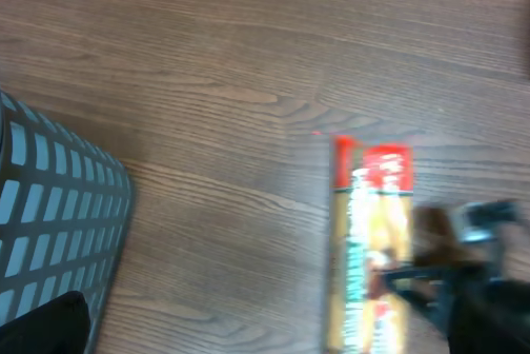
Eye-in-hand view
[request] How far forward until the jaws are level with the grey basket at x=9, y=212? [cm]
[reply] About 10.7 centimeters along the axis.
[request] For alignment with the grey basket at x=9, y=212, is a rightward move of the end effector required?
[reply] no
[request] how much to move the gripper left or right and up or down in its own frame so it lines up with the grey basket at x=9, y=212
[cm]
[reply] It's 15.3 centimeters to the left and 3.0 centimeters down.
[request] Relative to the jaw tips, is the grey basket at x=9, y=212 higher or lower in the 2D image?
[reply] The grey basket at x=9, y=212 is higher in the 2D image.
